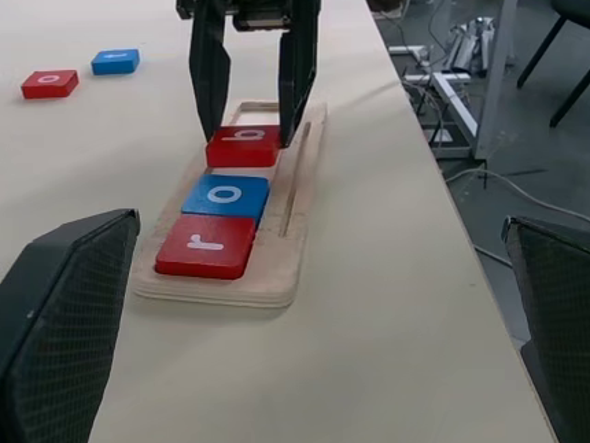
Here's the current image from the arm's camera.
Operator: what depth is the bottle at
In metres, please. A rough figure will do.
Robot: I don't see any bottle in this image.
Operator: How far would I have to move to get from the spot at pixel (x=321, y=294) to the spot at pixel (x=404, y=266) in a straight line in metres? A rough figure will do.
Robot: around 0.04 m
Operator: camera to the wooden tray distance pls
In metres, please. A rough figure will do.
Robot: around 0.21 m
Operator: What's the additional depth of the spot at pixel (x=380, y=283) compared with the spot at pixel (x=482, y=386) in metres? A rough figure will do.
Robot: around 0.04 m
